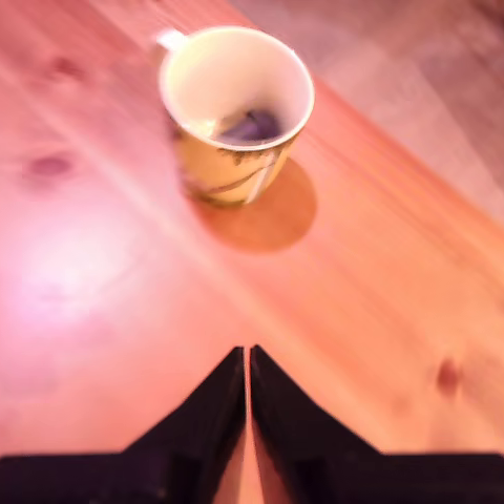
(1) If I'm looking through this camera, how far away is the coffee cup located at (236,100) in centimetres?
Solution: 31.3 centimeters
(2) open gripper how much for the coffee cup located at (236,100) in centimetres?
Solution: 8.1 centimeters
(3) Estimate the distance from the camera to the dark purple coffee capsule located at (250,126). [centimetres]
Solution: 33.3 centimeters
